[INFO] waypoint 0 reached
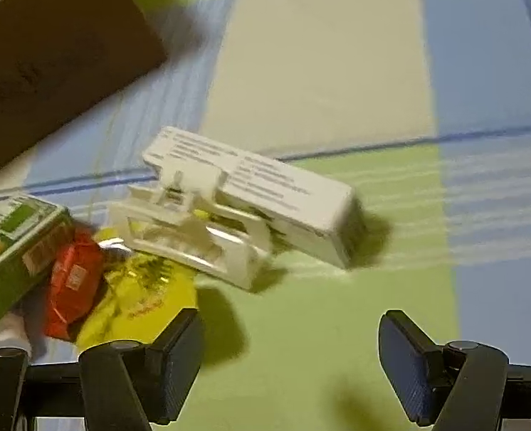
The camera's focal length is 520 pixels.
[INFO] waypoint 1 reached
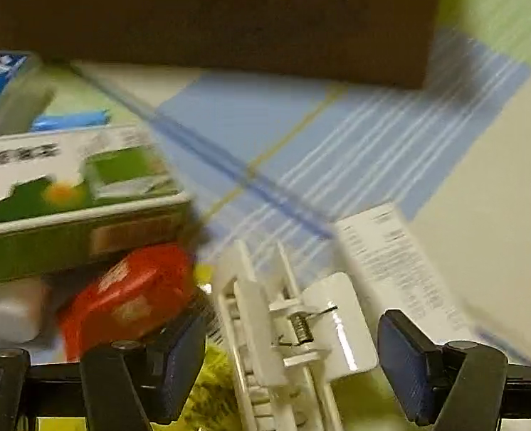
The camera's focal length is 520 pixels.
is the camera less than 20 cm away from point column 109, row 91 No
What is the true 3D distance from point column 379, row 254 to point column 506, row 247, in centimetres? 7.7 cm
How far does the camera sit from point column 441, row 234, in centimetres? 22.8 cm
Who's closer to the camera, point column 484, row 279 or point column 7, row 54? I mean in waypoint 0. Point column 484, row 279
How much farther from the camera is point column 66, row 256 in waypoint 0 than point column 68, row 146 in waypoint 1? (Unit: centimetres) 6.4 cm
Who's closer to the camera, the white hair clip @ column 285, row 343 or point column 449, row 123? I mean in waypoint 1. The white hair clip @ column 285, row 343
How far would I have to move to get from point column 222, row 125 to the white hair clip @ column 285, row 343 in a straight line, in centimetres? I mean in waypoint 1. 15.5 cm
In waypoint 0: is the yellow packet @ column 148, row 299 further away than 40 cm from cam No
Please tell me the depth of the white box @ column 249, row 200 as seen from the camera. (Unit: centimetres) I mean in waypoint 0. 25.3 cm
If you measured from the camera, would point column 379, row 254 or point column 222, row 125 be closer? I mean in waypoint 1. Point column 379, row 254
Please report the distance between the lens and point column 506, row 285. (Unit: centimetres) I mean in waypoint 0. 22.8 cm
